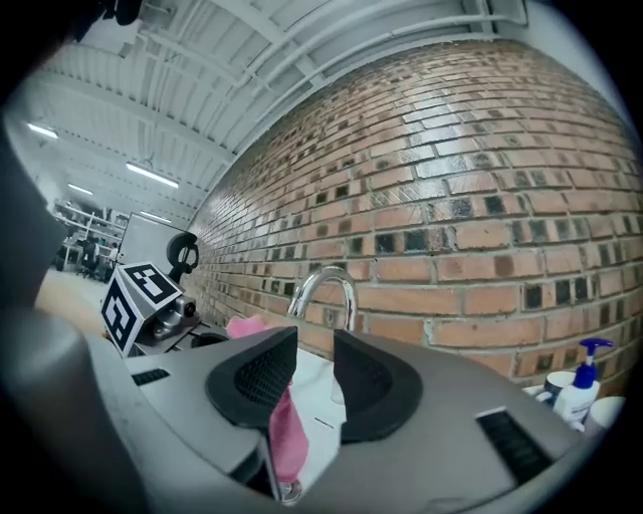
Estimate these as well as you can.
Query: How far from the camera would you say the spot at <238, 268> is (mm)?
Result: 732
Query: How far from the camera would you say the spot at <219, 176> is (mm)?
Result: 2320
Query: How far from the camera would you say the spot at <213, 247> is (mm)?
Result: 1124
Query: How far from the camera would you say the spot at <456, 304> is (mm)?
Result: 218
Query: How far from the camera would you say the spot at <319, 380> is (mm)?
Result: 308
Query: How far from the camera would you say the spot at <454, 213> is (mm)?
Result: 249
